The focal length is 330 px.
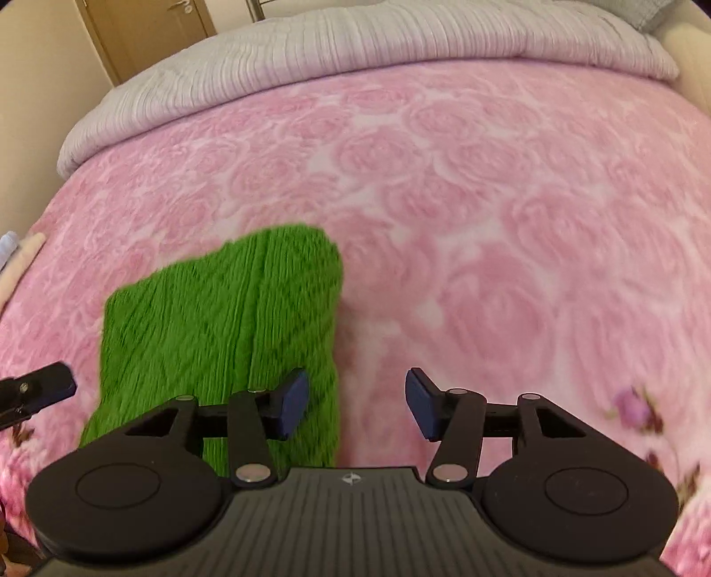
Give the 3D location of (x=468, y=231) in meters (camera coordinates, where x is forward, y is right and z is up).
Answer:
(0.268, 0.102, 0.060)

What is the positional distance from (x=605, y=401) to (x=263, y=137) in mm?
546

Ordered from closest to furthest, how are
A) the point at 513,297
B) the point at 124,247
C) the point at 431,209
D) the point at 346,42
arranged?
the point at 513,297 < the point at 431,209 < the point at 124,247 < the point at 346,42

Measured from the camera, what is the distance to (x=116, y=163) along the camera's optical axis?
624mm

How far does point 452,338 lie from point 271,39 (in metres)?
0.798

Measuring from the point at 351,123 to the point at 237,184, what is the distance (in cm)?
19.3

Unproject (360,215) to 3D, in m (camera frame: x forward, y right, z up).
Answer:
(0.305, 0.009, 0.080)

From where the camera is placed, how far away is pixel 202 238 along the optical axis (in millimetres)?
339

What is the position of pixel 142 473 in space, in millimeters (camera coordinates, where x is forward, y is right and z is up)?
(49, -41, -34)

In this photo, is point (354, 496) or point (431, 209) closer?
point (354, 496)

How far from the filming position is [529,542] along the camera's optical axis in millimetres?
36

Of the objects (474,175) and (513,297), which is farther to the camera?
(474,175)

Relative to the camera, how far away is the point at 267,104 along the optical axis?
22.31 inches

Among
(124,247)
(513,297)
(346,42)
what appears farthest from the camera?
(346,42)

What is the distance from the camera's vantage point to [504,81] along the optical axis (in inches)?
18.82

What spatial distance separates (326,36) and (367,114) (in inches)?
12.49

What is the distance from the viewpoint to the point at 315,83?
0.591 metres

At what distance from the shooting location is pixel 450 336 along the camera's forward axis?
0.212 m

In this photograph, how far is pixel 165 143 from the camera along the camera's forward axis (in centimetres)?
58.8

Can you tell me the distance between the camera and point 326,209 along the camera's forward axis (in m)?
0.322

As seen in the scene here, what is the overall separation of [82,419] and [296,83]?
73.6 centimetres

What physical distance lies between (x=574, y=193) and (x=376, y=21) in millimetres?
608

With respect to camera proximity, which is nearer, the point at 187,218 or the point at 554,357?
the point at 554,357
